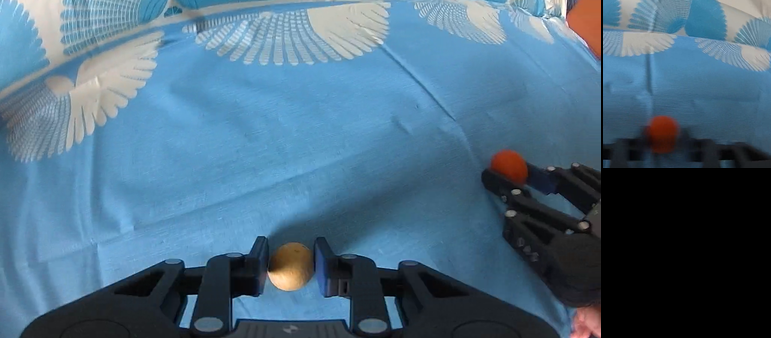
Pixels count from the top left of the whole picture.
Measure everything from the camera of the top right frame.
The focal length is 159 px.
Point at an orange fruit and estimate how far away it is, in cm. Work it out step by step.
Pixel: (662, 134)
Opposite edges: (654, 153), (666, 116)
Size in the image = √((666 − 654)² + (153 − 116)²) = 39 px
Real size ≈ 3.3 cm
Distance from the camera = focal length × real size / size in the image = 159 × 3.3 / 39 = 13.5 cm
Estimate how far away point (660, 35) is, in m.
0.38
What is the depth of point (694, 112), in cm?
19.9
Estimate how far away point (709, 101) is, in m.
0.22
